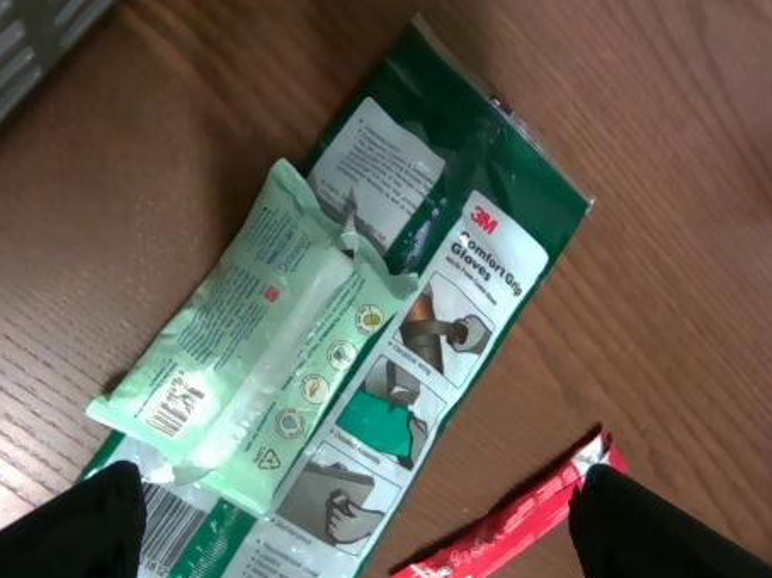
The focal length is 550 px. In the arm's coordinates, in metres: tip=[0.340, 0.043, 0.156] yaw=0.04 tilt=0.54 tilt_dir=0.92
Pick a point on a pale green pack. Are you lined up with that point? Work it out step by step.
Pale green pack: pixel (221, 398)
Spot straight below the gripper: (234, 369)
Gap right in the picture ~ -0.004 m
Gap up in the picture ~ -0.012 m
Picture right, in the arm's axes = (cos(yaw), sin(yaw)) = (cos(0.04), sin(0.04)) = (0.999, 0.040)
Picture up, in the arm's axes = (-sin(yaw), cos(yaw)) = (-0.040, 0.999)
Move = gap right * picture right + gap up * picture up = -0.004 * (0.999, 0.040) + (-0.012) * (-0.040, 0.999) = (-0.004, -0.012) m
Target = tip + move = (0.340, 0.043) + (-0.004, -0.012) = (0.336, 0.031) m
Distance to move = sqrt((-0.004)**2 + (-0.012)**2) = 0.013 m
Lined up (within 0.02 m)? 0.013 < 0.02, so yes
